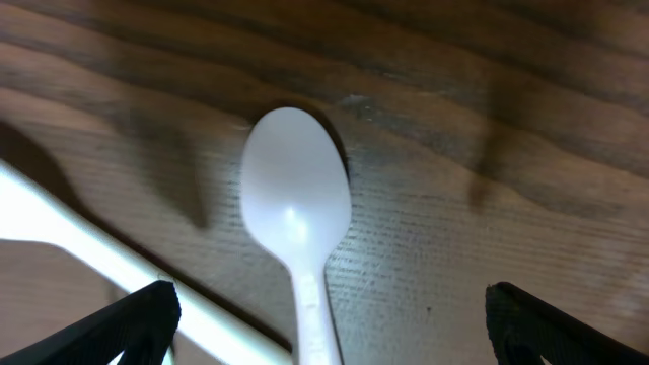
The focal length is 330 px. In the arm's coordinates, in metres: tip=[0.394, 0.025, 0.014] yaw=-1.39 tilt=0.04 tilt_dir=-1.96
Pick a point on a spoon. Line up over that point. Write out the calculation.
Spoon: pixel (296, 202)
Spot straight below the gripper: (322, 257)
Gap right in the image ≈ -0.007 m
Gap up in the image ≈ 0.023 m
Image right, in the arm's axes = (cos(yaw), sin(yaw)) = (cos(-1.39), sin(-1.39)) = (0.180, -0.984)
Image up, in the arm's axes = (-sin(yaw), cos(yaw)) = (0.984, 0.180)
Move = gap right * image right + gap up * image up = -0.007 * (0.180, -0.984) + 0.023 * (0.984, 0.180) = (0.021, 0.011) m
New position = tip + move = (0.394, 0.025) + (0.021, 0.011) = (0.415, 0.036) m
Distance to move = sqrt(0.021^2 + 0.011^2) = 0.024 m
Lined up already (within 0.02 m)? 0.024 >= 0.02, so no
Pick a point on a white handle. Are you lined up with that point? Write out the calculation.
White handle: pixel (316, 334)
Spot straight below the gripper: (322, 257)
Gap right in the image ≈ -0.002 m
Gap up in the image ≈ -0.044 m
Image right, in the arm's axes = (cos(yaw), sin(yaw)) = (cos(-1.39), sin(-1.39)) = (0.180, -0.984)
Image up, in the arm's axes = (-sin(yaw), cos(yaw)) = (0.984, 0.180)
Move = gap right * image right + gap up * image up = -0.002 * (0.180, -0.984) + (-0.044) * (0.984, 0.180) = (-0.044, -0.006) m
New position = tip + move = (0.394, 0.025) + (-0.044, -0.006) = (0.350, 0.019) m
Distance to move = sqrt((-0.044)^2 + (-0.006)^2) = 0.044 m
Lined up (within 0.02 m)? 0.044 >= 0.02, so no
